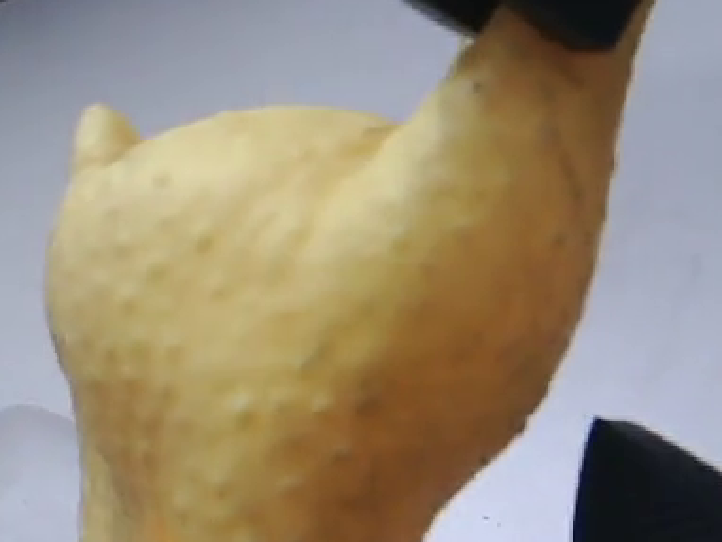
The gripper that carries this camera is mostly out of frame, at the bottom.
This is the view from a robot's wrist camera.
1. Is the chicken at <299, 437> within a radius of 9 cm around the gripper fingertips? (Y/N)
Y.
